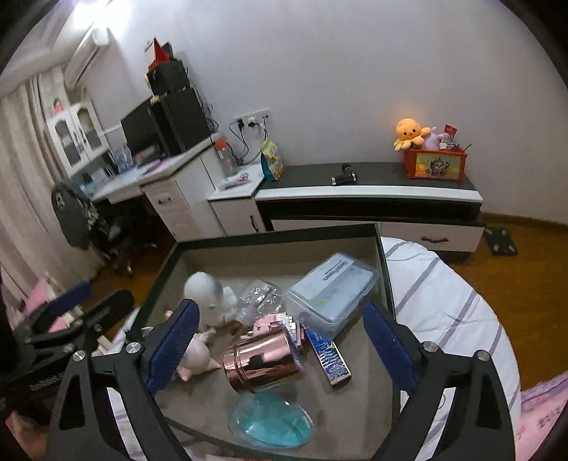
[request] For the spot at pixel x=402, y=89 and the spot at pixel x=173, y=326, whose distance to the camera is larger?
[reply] the spot at pixel x=402, y=89
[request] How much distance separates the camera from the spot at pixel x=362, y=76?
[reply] 32.1in
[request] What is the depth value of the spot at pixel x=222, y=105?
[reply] 45.4in
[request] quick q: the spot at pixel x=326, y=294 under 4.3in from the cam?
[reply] nope
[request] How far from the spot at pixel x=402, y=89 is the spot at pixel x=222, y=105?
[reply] 42.0in
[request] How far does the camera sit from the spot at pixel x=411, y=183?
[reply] 34.9in
